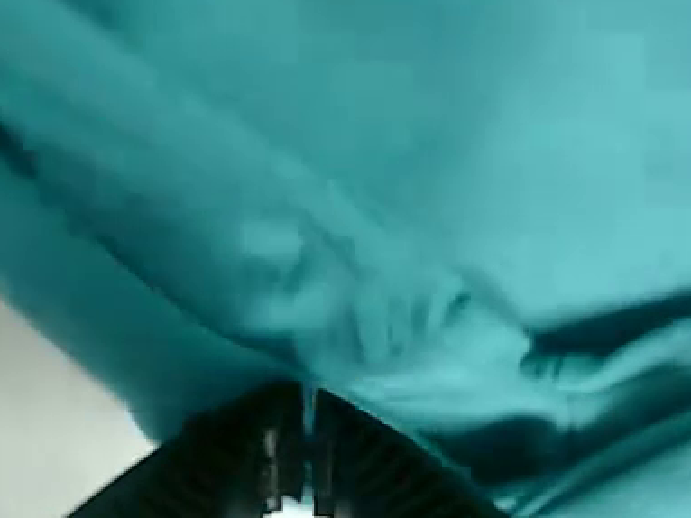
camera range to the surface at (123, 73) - 0.120 m
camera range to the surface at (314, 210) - 0.128 m
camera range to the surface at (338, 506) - 0.112 m
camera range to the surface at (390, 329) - 0.130 m
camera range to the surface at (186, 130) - 0.123 m
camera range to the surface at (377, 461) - 0.111 m
